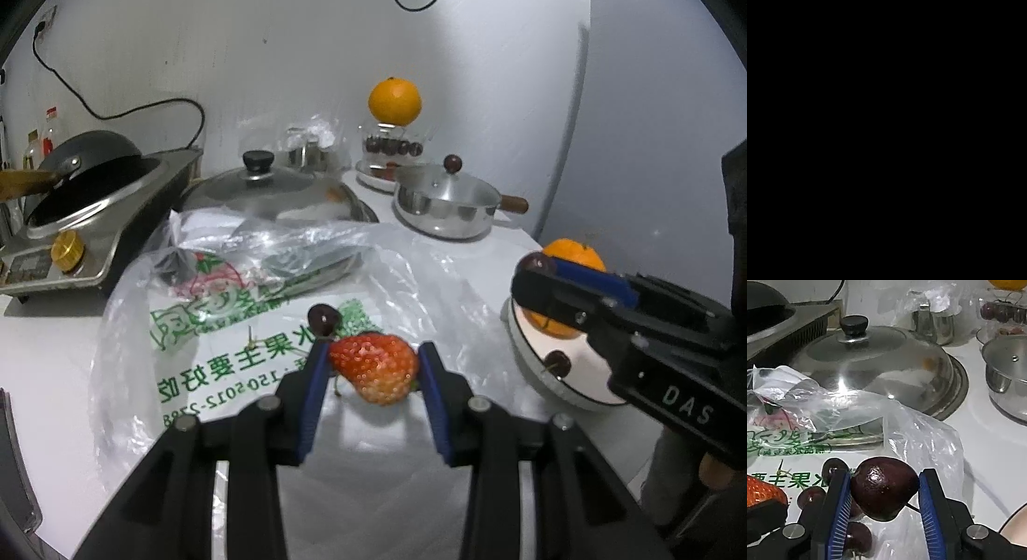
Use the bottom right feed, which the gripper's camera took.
Width of the dark cherry at [883, 489] greater than 6 centimetres? Return a boolean.
False
between the steel lid at [879, 362] and the dark cherry at [883, 489] which is further from camera
The steel lid.
Can you measure the dark cherry at [883, 489] to the steel lid at [879, 362] in cm?
28 centimetres.
